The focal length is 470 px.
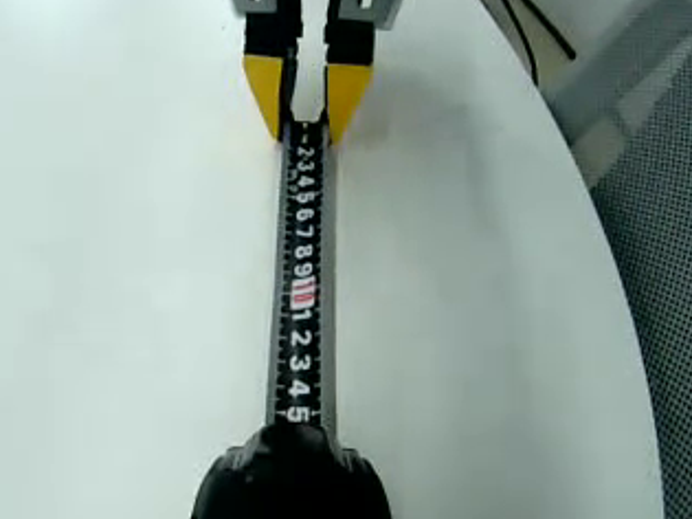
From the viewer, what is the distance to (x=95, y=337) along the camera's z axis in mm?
175

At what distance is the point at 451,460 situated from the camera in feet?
0.54

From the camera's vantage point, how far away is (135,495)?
140 mm

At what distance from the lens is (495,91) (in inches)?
12.49

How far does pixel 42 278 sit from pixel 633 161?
348 millimetres

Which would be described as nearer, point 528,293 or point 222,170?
point 528,293

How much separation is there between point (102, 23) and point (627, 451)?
1.605ft

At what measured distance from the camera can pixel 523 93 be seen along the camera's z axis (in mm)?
323

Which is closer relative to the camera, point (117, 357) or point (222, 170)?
point (117, 357)

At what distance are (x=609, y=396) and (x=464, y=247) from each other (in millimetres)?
101

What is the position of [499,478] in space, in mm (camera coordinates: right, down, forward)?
(62, 82, 161)

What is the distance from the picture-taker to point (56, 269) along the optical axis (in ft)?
0.63

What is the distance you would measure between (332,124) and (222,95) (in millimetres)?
89

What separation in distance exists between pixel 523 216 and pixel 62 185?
0.25 metres

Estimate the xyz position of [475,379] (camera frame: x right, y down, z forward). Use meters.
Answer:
(0.054, 0.048, 0.184)

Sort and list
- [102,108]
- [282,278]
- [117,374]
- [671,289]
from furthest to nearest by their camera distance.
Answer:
1. [102,108]
2. [671,289]
3. [282,278]
4. [117,374]

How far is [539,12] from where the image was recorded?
86.87 inches

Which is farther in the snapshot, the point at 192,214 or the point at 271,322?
the point at 192,214

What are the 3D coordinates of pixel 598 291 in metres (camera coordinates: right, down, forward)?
(0.134, 0.012, 0.221)

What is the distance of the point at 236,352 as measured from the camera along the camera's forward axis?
0.586 feet

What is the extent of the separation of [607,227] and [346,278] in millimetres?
187

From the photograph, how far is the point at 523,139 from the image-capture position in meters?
0.29

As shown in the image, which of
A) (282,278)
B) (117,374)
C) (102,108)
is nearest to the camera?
(117,374)
